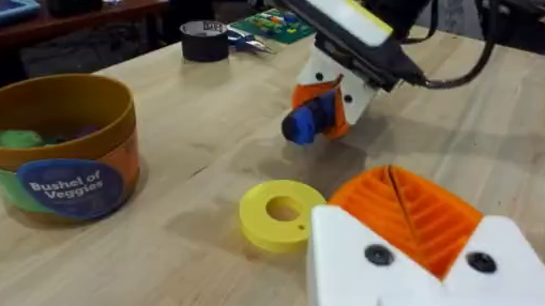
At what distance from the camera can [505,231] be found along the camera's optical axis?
126 mm

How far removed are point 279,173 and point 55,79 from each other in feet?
0.859

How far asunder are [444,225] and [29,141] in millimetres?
362

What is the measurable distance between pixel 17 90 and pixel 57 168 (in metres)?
0.134

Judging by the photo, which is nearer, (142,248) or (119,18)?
(142,248)

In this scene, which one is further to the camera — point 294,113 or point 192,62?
point 192,62

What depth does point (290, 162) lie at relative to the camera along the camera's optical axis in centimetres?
47.5

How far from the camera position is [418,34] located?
0.872 meters

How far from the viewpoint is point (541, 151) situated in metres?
0.504

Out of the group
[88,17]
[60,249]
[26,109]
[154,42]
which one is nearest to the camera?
[60,249]

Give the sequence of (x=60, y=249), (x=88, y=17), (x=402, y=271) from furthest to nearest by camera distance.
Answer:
(x=88, y=17) → (x=60, y=249) → (x=402, y=271)

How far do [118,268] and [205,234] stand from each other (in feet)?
0.261

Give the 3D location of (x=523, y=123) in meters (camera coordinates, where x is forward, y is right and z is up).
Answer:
(0.562, 0.373, 0.044)

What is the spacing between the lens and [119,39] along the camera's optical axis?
12.040 ft

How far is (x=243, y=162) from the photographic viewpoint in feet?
1.560

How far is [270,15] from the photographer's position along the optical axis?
3.157 ft

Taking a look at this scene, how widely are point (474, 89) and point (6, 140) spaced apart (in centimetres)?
66.0

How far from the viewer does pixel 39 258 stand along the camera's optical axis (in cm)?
35.8

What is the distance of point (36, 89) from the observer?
422mm

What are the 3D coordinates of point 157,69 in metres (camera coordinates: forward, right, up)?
(0.697, -0.200, 0.147)

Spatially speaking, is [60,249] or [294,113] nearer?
[60,249]

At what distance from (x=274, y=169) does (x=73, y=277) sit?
228 millimetres

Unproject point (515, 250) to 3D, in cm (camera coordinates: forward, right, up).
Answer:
(11.8, 7.6, -3.1)
